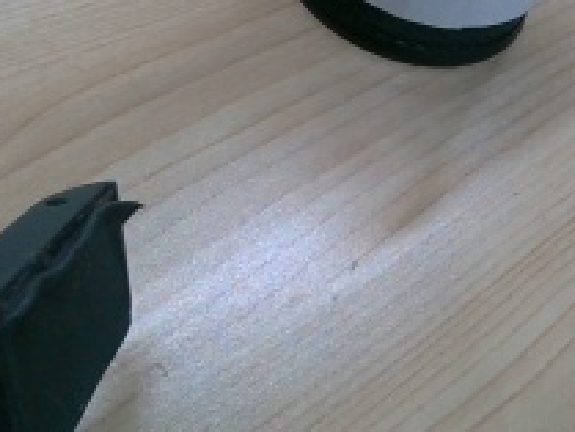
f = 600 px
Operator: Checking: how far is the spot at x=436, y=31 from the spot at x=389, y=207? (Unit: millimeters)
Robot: 55
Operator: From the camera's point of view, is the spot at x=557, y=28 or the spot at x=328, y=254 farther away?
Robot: spot at x=557, y=28
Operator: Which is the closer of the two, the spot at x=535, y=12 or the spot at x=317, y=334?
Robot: spot at x=317, y=334
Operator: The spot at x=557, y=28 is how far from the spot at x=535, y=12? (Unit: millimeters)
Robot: 9
